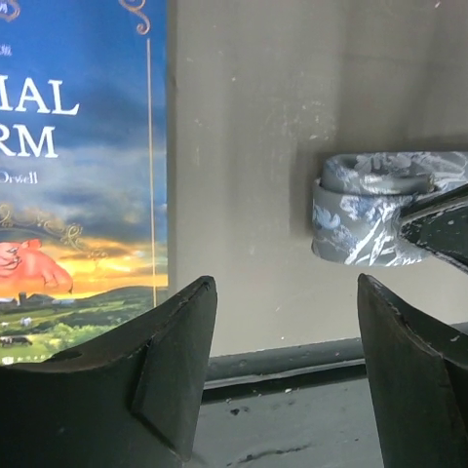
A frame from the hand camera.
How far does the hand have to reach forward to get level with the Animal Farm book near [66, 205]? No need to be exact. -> About 42 mm.
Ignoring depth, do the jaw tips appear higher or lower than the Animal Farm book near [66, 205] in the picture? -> Lower.
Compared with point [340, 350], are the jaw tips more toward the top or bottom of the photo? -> Top.
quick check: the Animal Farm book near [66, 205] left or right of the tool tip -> Left.
